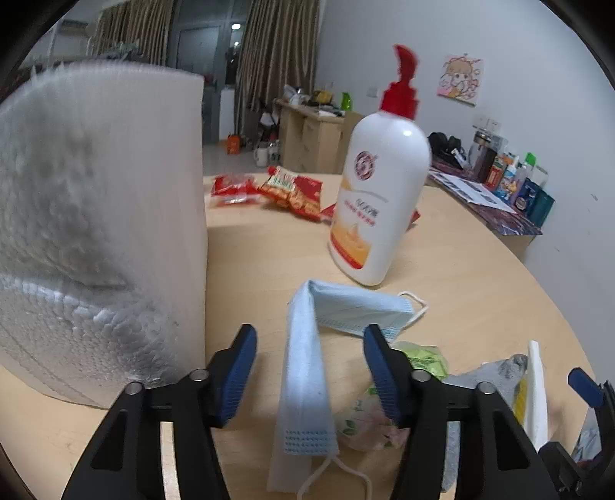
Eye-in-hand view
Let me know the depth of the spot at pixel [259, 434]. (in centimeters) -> Around 11.2 cm.
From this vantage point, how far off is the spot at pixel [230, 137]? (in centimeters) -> Around 255.9 cm.
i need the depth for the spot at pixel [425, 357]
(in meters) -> Around 0.117 m.
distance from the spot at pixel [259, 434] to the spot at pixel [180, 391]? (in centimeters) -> Around 7.6 cm.
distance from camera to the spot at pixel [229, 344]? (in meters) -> Around 0.153 m.
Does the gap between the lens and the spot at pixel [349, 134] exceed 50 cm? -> Yep.
